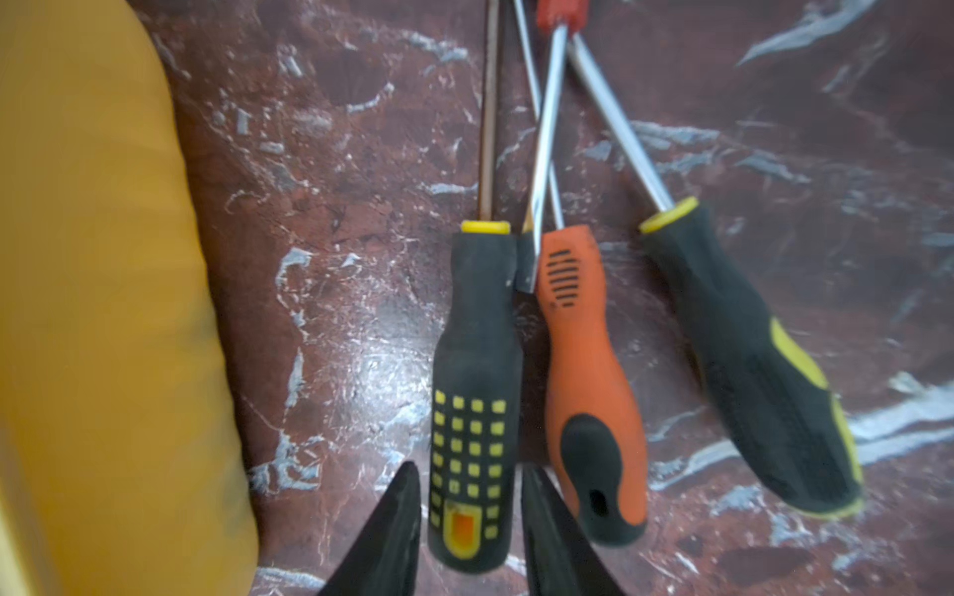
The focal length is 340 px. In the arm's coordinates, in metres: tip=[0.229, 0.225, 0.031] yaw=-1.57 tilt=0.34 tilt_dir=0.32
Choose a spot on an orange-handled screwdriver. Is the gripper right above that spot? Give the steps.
Orange-handled screwdriver: at (594, 423)
Spot straight below the gripper: (470, 484)
Gap right in the image ≈ 0.032 m
Gap up in the image ≈ 0.020 m
Image right, in the arm's axes = (cos(yaw), sin(yaw)) = (cos(-1.57), sin(-1.57)) = (0.001, -1.000)
Image up, in the arm's axes = (-sin(yaw), cos(yaw)) = (1.000, 0.001)
Move = gap right * image right + gap up * image up = 0.032 * (0.001, -1.000) + 0.020 * (1.000, 0.001) = (0.020, -0.032) m
Target = tip + move = (0.229, 0.225) + (0.020, -0.032) = (0.249, 0.193) m
Length of the move = sqrt(0.020^2 + (-0.032)^2) = 0.038 m
Lined up (within 0.02 m)? 0.038 >= 0.02, so no
